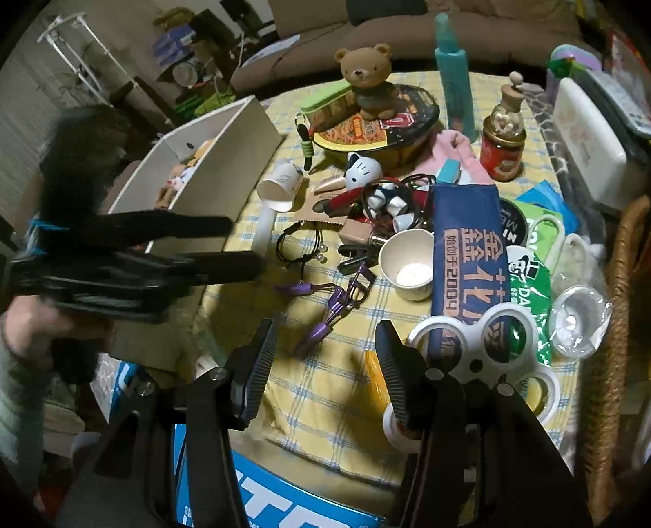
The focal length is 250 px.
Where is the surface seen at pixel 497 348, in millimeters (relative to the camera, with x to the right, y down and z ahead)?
(107, 53, 124)

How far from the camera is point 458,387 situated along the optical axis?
0.068 meters

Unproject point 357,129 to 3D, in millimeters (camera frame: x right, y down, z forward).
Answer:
(38, -159, 267)

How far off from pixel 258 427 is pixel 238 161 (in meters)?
0.333

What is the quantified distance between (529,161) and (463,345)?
0.258m

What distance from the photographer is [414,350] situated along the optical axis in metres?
0.093

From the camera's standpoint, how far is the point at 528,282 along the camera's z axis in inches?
5.65

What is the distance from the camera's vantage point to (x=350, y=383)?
0.195 m

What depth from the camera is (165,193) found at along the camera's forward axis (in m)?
0.433

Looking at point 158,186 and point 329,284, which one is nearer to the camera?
point 329,284

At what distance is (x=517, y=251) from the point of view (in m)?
0.152

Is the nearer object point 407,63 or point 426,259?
point 426,259

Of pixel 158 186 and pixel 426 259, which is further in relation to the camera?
pixel 158 186

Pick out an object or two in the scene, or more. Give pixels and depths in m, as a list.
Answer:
- box wall (227, 170): 0.311 m
- navy pouch (469, 251): 0.153 m

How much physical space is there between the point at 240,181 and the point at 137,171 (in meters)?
0.324

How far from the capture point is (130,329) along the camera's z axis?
208 millimetres

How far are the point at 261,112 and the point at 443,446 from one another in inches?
17.21

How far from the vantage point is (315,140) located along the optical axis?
0.925 ft
